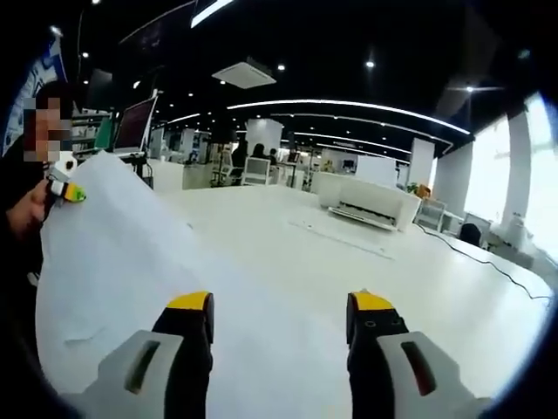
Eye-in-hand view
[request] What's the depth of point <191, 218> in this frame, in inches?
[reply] 16.2 in
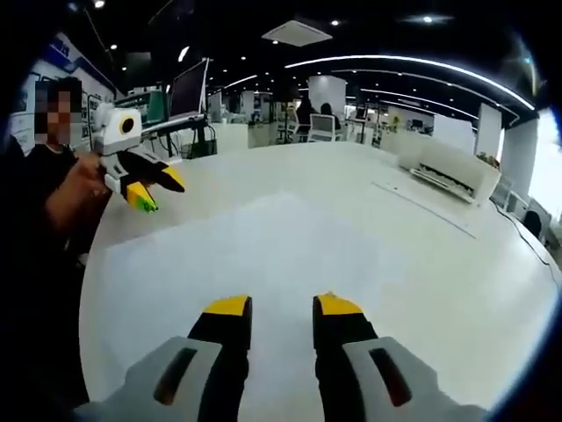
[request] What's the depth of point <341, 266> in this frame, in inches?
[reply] 7.2 in
